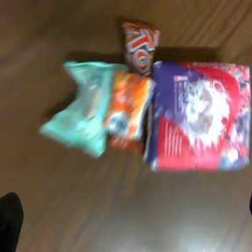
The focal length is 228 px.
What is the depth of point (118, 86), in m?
0.27
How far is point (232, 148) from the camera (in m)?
0.27
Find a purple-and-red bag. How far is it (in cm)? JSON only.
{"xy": [201, 115], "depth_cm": 26.4}
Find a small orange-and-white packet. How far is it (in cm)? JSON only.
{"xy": [128, 98], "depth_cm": 25.9}
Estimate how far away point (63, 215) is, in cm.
31.4
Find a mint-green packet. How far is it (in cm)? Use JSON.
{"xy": [86, 105], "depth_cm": 28.5}
